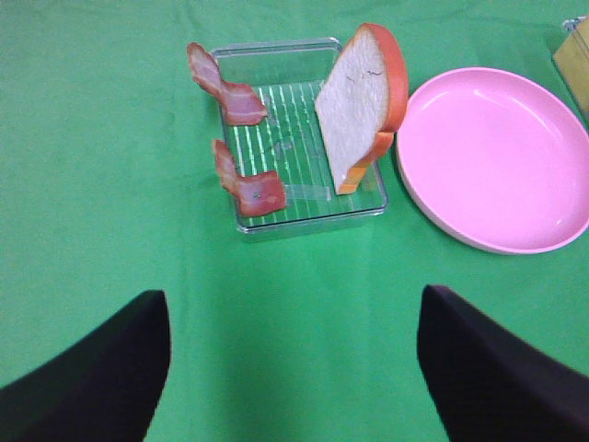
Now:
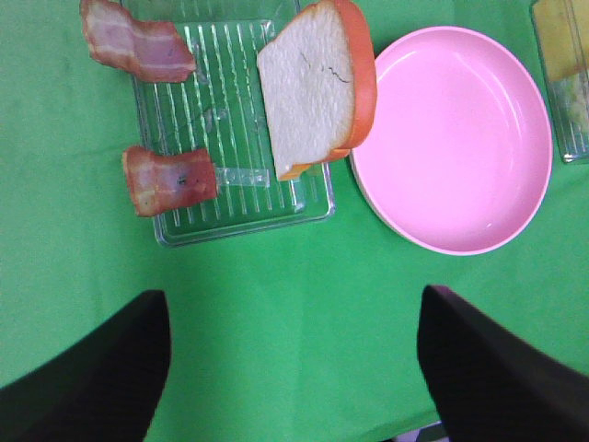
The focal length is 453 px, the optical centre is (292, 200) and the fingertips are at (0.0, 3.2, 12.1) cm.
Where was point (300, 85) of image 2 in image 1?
[348, 101]
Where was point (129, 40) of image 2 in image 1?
[218, 80]
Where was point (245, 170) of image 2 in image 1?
[308, 186]
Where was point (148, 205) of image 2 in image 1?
[230, 185]
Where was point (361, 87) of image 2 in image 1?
[393, 72]
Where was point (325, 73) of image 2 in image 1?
[365, 78]
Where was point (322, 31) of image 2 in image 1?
[360, 50]
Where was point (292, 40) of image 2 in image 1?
[339, 72]
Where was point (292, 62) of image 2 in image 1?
[341, 88]
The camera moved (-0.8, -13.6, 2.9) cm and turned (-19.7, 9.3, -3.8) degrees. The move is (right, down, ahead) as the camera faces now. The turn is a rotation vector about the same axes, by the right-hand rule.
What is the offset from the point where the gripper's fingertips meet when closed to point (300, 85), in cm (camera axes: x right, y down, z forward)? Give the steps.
Match in image 1: (348, 101)
Lens distortion: small
With the camera's turn undone = (348, 101) rotated by (19.7, -9.3, 3.8) degrees = (289, -80)
Disparity in y = -80 − 85 = -165 px
Pixels from centre = -80 − 200 = -280 px
Depth = (focal length × move down − pixels from centre × move ahead) ÷ disparity = (453 × (-13.6) − (-280) × 2.9) ÷ (-165) = (-6160.8 − (-812)) ÷ (-165) = -5348.8 ÷ (-165) = 32.4 cm
Right of the camera = (x − centre x) × depth ÷ focal length = (300 − 292) × 32.4 ÷ 453 = 0.6 cm
Down from the camera = (y − centre y) × depth ÷ focal length = (85 − 200) × 32.4 ÷ 453 = -8.2 cm
From the fingertips = (right, down, depth) − fingertips = (0.6, -8.2, 32.4) − (0.0, 3.2, 12.1) = (0.6, -11.4, 20.3) cm
Between the fingers? no
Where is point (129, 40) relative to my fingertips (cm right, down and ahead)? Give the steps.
Match in image 1: (218, 80)
Lens distortion: small
With the camera's turn undone = (218, 80) rotated by (19.7, -9.3, 3.8) degrees = (134, -132)
Disparity in y = -132 − 40 = -172 px
Pixels from centre = -132 − 200 = -332 px
Depth = (focal length × move down − pixels from centre × move ahead) ÷ disparity = (453 × (-13.6) − (-332) × 2.9) ÷ (-172) = (-6160.8 − (-962.8)) ÷ (-172) = -5198 ÷ (-172) = 30.2 cm
Right of the camera = (x − centre x) × depth ÷ focal length = (129 − 292) × 30.2 ÷ 453 = -10.9 cm
Down from the camera = (y − centre y) × depth ÷ focal length = (40 − 200) × 30.2 ÷ 453 = -10.7 cm
From the fingertips = (right, down, depth) − fingertips = (-10.9, -10.7, 30.2) − (0.0, 3.2, 12.1) = (-10.9, -13.9, 18.1) cm
Between the fingers? no
